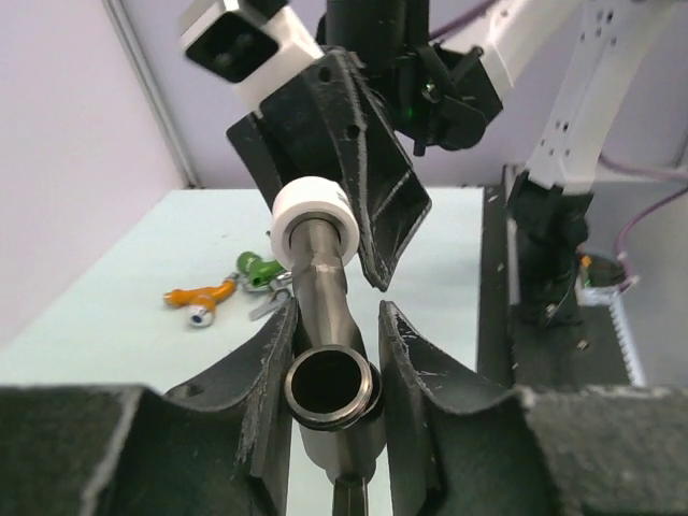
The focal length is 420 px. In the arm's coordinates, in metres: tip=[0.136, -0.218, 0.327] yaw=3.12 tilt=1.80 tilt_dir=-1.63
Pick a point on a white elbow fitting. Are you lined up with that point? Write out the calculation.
White elbow fitting: pixel (318, 196)
Spot straight below the gripper: (342, 311)
Offset right in the image ≈ -0.007 m
Offset up in the image ≈ 0.047 m
Image right, in the arm's axes = (cos(yaw), sin(yaw)) = (cos(3.12), sin(3.12)) = (-1.000, 0.022)
Image up, in the arm's axes = (-sin(yaw), cos(yaw)) = (-0.022, -1.000)
Move = offset right × image right + offset up × image up = -0.007 × (-1.000, 0.022) + 0.047 × (-0.022, -1.000) = (0.006, -0.047) m
Goal = tip + move = (0.136, -0.218) + (0.006, -0.047) = (0.142, -0.265) m
Length of the move = √(0.006² + (-0.047)²) = 0.047 m
Lined up (within 0.02 m)? 0.047 ≥ 0.02, so no
